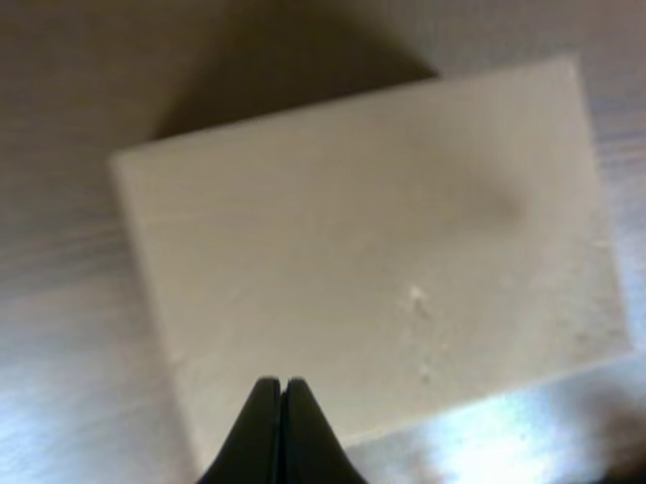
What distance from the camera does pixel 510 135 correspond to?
0.195m

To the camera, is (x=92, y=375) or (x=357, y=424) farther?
(x=92, y=375)

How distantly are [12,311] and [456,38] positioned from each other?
1.082ft

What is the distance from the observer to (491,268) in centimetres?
19.3

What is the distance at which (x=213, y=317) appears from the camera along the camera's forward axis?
18.4cm

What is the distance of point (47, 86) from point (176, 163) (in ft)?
0.424

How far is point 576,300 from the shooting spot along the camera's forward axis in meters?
0.200

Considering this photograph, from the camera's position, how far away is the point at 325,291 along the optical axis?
18.5 centimetres

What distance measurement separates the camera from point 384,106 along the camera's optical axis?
18.3 centimetres

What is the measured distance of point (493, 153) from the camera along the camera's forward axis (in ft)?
0.633

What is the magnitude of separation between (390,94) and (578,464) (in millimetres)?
417

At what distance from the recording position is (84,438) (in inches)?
11.56

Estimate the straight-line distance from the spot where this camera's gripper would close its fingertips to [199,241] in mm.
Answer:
100

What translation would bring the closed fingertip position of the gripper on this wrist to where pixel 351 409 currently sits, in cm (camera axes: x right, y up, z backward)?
(2.0, -3.7, -9.2)

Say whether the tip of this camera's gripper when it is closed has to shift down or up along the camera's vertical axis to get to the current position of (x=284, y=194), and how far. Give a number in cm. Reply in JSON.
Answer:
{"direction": "up", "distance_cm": 5.4}

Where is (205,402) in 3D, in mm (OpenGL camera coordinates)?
(-51, -70, -187)

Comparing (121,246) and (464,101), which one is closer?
(464,101)

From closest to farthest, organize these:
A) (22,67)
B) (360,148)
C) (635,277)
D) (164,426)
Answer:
(360,148), (22,67), (164,426), (635,277)

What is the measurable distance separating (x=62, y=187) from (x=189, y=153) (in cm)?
13.0

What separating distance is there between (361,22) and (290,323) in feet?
0.624

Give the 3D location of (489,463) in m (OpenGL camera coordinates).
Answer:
(0.146, -0.196, -0.394)

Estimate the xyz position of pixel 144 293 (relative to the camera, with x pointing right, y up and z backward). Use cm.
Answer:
(-11.7, -3.4, -27.7)

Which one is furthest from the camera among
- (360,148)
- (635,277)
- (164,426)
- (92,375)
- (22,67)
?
(635,277)

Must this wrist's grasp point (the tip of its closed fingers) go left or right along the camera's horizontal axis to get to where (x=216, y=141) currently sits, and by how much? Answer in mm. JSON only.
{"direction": "left", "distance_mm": 34}

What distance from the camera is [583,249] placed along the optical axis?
0.656 feet

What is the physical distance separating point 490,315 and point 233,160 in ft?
0.416

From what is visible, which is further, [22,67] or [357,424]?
[22,67]
